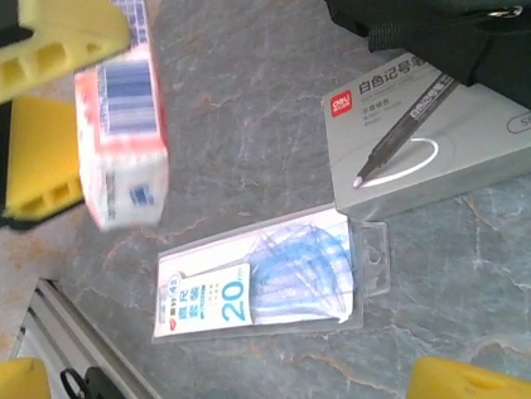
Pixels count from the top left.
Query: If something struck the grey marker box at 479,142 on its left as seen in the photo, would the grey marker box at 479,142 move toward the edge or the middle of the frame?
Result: the edge
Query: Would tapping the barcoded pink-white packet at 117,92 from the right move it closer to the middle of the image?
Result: no
